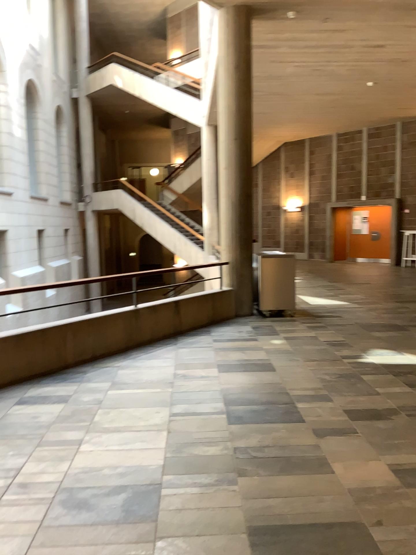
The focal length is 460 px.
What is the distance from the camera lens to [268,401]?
12.8 feet

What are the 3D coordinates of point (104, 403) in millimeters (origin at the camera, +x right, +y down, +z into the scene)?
(-882, 1127, 3943)

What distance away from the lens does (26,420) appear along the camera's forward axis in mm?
3635

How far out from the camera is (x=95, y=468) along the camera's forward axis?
9.52ft

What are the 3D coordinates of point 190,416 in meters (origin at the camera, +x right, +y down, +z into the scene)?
(-0.13, 1.14, 3.63)

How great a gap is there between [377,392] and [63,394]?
279 centimetres

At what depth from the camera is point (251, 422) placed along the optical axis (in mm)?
3486

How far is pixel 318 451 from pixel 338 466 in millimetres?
209

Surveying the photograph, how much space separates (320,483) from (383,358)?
261 cm

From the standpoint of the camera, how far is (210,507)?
247cm

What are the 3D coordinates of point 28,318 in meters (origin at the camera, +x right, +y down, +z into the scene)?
(-1.85, 0.49, 4.77)

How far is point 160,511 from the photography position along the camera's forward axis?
8.05 feet

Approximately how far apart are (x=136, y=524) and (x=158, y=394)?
1.78 metres

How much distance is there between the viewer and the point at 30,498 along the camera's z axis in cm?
258

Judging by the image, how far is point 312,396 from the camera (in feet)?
13.0

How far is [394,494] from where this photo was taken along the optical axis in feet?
8.34
